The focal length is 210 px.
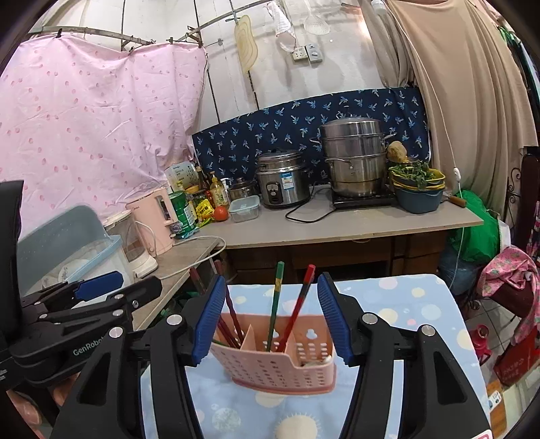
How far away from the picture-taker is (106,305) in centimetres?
8.3

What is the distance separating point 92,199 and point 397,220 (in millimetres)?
1162

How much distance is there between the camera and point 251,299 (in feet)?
1.739

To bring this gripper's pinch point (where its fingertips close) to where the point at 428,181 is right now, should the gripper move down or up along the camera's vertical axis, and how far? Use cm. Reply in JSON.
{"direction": "up", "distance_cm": 19.9}

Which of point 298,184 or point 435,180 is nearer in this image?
point 435,180

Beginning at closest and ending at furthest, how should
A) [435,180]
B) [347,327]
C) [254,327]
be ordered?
[347,327] → [254,327] → [435,180]

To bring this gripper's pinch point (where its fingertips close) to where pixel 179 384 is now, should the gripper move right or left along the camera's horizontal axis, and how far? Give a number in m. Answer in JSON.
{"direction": "left", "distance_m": 0.030}

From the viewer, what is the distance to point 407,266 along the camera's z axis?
2.513ft

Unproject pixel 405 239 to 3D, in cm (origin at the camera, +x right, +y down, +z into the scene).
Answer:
(54.8, 5.1, 73.0)

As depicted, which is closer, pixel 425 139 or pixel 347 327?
pixel 347 327

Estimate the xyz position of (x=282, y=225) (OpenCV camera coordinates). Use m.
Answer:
(0.047, -0.008, 0.841)

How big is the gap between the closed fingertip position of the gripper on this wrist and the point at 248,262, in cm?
82.8

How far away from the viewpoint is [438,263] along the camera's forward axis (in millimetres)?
737

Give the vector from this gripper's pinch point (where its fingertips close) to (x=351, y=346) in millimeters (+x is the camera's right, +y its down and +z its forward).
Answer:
(30, 10, -62)

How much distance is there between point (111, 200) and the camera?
0.691 metres

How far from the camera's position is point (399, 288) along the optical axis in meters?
0.419

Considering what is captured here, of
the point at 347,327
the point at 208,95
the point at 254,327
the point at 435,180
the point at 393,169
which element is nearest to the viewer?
the point at 347,327

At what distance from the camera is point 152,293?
14.1 centimetres

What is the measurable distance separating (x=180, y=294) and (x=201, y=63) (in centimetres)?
139.1

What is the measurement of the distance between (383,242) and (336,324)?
0.780 metres

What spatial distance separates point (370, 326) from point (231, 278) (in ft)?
3.266

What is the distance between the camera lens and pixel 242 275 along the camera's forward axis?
982 mm

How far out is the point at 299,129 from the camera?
1.076 m

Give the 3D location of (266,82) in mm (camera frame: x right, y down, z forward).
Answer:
(-29, -904, 1082)

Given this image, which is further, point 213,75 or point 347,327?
point 213,75

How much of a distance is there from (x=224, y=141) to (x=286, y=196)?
59.4 cm

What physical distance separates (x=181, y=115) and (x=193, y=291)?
1008 mm
